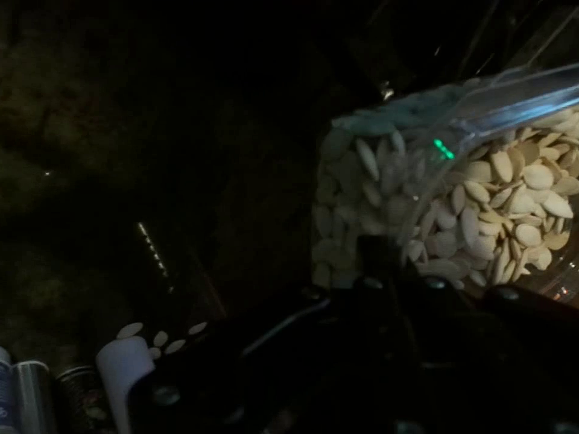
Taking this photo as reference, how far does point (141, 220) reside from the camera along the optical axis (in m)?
0.308

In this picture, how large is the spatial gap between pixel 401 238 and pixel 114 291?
0.820 feet

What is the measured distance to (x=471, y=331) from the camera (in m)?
0.096

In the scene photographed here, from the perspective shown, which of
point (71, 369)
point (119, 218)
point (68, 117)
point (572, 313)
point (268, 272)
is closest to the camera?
point (572, 313)

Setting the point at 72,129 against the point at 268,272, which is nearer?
the point at 72,129

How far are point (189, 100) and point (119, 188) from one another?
0.072 m

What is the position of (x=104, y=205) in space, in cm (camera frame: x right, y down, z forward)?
(-11.9, -0.7, 28.6)

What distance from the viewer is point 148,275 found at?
1.123 ft

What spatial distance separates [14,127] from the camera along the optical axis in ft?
0.760

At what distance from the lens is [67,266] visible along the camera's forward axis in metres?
0.298

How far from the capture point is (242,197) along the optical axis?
0.345 metres

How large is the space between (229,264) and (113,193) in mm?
130

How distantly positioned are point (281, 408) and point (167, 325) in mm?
302

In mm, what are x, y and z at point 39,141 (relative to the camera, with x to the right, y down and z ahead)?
(-136, -41, 242)

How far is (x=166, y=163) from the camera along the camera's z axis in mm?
292

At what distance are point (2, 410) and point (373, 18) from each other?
33.4 cm

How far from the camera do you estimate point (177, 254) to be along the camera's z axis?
345 millimetres

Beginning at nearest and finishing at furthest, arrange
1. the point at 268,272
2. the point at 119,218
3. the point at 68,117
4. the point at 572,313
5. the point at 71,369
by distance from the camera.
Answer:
the point at 572,313 → the point at 68,117 → the point at 119,218 → the point at 71,369 → the point at 268,272

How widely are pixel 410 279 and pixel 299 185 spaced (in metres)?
0.246

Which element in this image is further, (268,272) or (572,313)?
(268,272)

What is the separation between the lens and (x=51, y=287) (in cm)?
30.1

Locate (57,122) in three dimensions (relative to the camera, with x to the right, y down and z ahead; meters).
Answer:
(-0.125, -0.051, 0.242)

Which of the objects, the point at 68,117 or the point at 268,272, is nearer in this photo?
the point at 68,117
